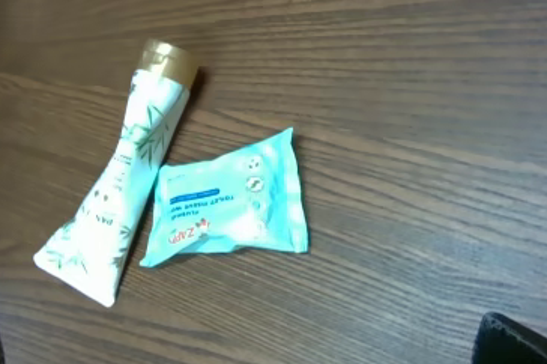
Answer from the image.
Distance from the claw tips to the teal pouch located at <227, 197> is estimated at two hundred forty-nine millimetres.
